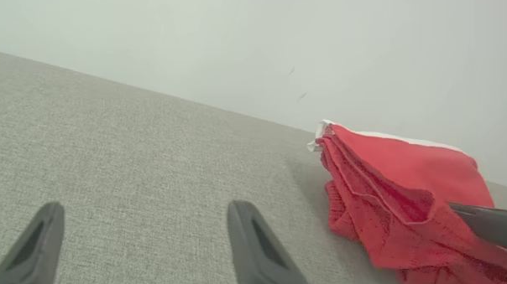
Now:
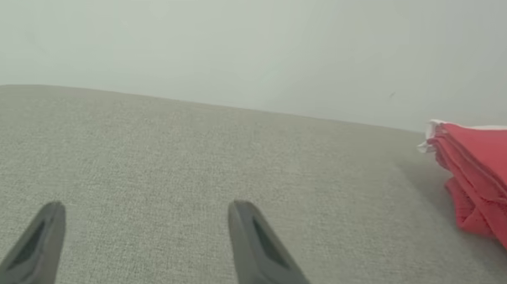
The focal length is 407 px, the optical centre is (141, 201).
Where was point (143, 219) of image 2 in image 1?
[7, 196]
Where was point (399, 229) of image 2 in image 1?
[273, 226]
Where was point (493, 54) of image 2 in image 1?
[393, 68]
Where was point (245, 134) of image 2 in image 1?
[144, 116]
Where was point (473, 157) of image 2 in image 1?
[356, 159]
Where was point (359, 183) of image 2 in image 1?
[245, 178]
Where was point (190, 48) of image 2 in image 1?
[108, 21]
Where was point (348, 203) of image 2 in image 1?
[230, 196]
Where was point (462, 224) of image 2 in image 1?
[333, 225]
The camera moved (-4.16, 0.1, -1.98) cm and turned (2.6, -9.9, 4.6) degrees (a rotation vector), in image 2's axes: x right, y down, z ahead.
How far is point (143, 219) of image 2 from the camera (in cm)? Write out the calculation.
Same point in image 1: (7, 196)
Lens distortion: small
Corrected for the turn = (7, 196) rotated by (-2.6, 9.9, -4.6) degrees = (82, 222)
Parallax in x = 82 − 143 = -61 px
Pixels from centre = 82 − 141 = -59 px
Depth = (focal length × move right − pixels from centre × move ahead) / parallax = (407 × (-4.16) − (-59) × (-1.98)) / (-61) = (-1693.12 − 116.82) / (-61) = -1809.94 / (-61) = 29.7 cm
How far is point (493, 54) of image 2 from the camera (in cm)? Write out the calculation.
Same point in image 1: (393, 68)
Lens distortion: too large to triangulate
Depth ≈ 58.1 cm
